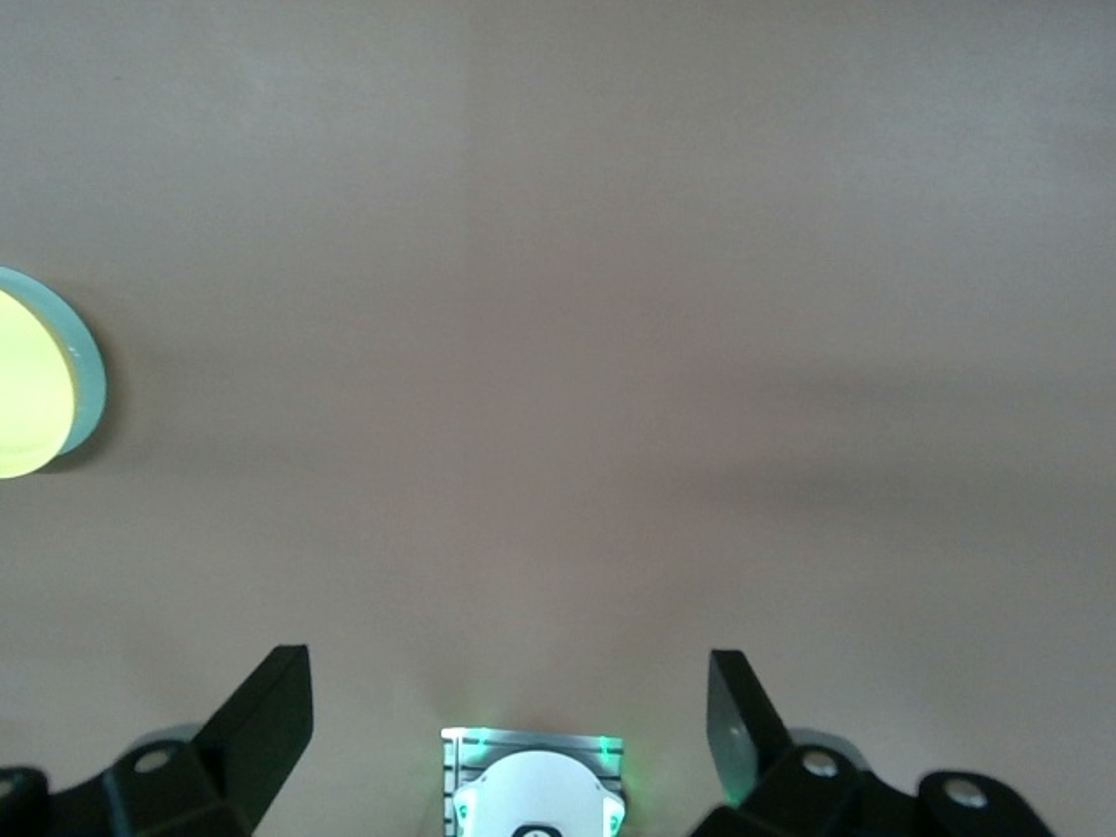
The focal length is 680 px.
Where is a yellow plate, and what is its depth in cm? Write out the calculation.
Pixel: (37, 382)
Edges: (38, 319), (38, 468)
Apparent size = 468 - 319 = 149 px
Physical size ≈ 13.4 cm
Distance = focal length · physical size / apparent size = 680 · 13.4 / 149 = 61.2 cm
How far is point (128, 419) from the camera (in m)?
0.625
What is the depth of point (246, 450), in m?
0.630
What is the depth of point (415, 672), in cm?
70.2
